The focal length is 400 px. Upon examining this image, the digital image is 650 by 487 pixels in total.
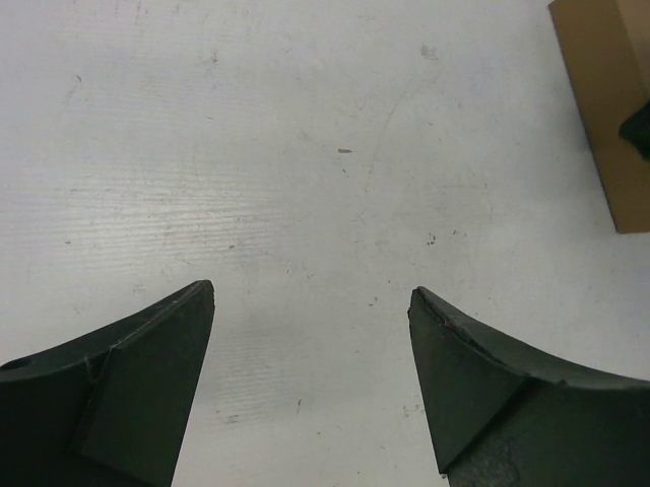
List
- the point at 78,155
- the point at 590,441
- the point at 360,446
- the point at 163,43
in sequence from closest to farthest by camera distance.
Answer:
the point at 590,441, the point at 78,155, the point at 163,43, the point at 360,446

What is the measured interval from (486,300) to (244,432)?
0.25m

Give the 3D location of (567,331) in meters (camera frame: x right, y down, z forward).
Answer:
(0.252, 0.086, 0.408)

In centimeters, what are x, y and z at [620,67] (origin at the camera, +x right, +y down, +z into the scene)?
(28.6, -17.4, 38.0)

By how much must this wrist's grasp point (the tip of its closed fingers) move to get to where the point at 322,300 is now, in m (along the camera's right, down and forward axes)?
(0.005, 0.026, 0.177)

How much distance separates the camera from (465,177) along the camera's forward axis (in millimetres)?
377

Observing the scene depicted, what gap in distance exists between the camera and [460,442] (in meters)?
0.09

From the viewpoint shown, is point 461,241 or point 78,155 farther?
point 461,241

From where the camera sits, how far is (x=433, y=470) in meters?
0.35

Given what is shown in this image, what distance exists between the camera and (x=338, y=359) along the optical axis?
328 mm

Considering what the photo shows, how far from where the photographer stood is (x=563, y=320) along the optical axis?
40.7 cm

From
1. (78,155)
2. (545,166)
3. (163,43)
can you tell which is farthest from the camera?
(545,166)

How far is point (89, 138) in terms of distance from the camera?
10.95 inches

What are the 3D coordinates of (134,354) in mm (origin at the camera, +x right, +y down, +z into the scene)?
(-42, 24, 90)

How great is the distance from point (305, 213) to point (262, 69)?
12.1cm

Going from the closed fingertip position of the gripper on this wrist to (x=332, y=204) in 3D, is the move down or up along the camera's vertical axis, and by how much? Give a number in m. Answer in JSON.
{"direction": "up", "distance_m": 0.053}

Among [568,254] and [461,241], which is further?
[568,254]

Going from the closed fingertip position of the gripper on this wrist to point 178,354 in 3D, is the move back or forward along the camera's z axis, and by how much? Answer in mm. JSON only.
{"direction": "back", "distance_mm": 34}

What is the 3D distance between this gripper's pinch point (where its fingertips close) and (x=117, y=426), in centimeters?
7.9

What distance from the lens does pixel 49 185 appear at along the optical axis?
0.27m

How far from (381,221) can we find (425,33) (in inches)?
7.25

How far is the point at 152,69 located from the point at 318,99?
12.9cm

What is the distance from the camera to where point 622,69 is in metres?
0.38

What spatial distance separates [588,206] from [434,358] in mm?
410

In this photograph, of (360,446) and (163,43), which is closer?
(163,43)

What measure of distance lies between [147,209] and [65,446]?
24.4 centimetres

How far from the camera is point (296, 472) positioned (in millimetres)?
313
